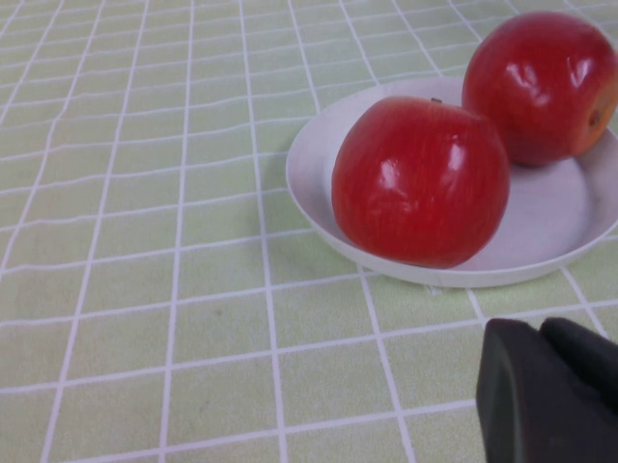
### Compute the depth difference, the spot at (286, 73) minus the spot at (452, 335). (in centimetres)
It's 20.2 cm farther away.

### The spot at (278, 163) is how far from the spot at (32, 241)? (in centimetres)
Just about 15.2 cm.

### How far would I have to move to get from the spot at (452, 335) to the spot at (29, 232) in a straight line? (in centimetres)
Around 24.6 cm, point to point.

